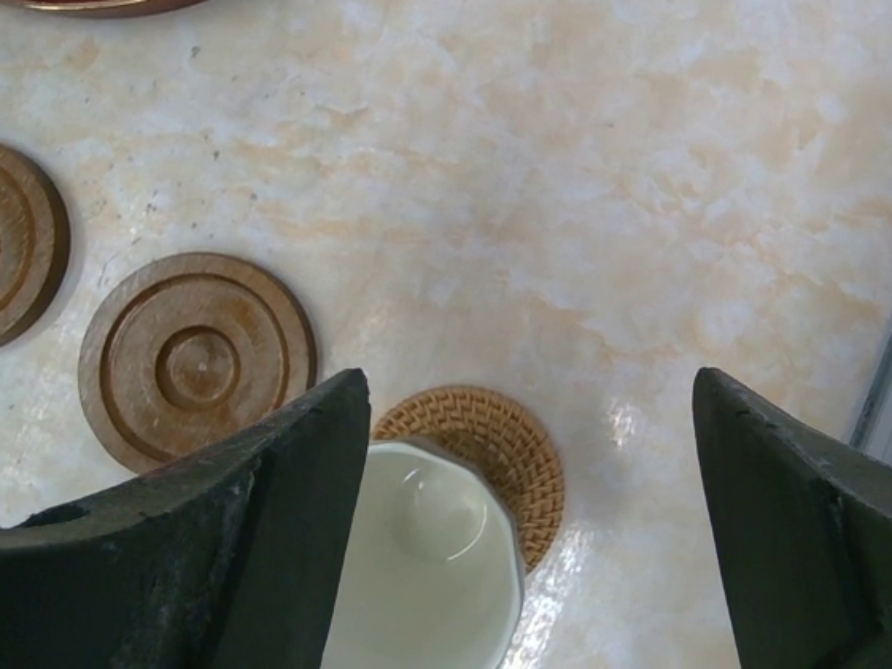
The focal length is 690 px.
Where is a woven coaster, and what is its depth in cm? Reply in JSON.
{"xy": [480, 426], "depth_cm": 32.5}
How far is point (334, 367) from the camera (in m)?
0.332
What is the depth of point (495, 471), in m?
0.323
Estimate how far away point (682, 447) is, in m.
0.330
